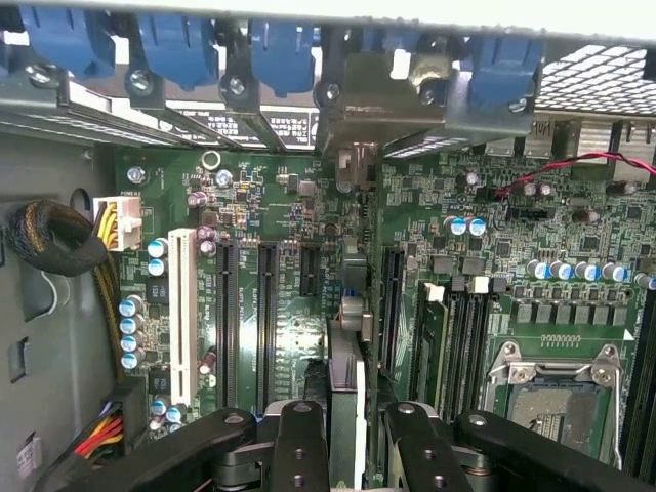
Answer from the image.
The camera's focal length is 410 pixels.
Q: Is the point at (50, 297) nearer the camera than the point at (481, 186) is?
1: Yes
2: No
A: 1
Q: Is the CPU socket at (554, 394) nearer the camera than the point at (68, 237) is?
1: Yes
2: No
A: 2
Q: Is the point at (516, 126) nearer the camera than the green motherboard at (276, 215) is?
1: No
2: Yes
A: 2
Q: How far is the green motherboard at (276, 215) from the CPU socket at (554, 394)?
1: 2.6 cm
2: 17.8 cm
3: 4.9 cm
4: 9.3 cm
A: 2
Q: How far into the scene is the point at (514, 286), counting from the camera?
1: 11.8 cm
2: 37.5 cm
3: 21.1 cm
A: 3
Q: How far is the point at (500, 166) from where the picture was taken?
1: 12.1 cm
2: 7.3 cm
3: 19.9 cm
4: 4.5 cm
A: 3
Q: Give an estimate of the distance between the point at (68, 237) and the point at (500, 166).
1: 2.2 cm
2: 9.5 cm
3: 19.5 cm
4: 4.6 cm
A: 3
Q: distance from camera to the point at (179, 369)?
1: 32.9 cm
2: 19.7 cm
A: 2
